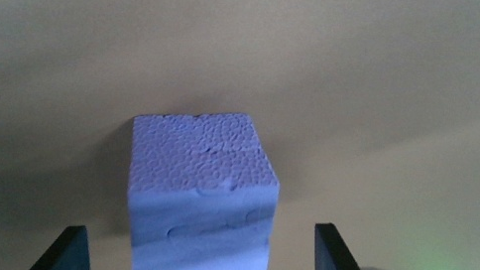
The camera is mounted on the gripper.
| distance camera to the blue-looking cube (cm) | 15 |
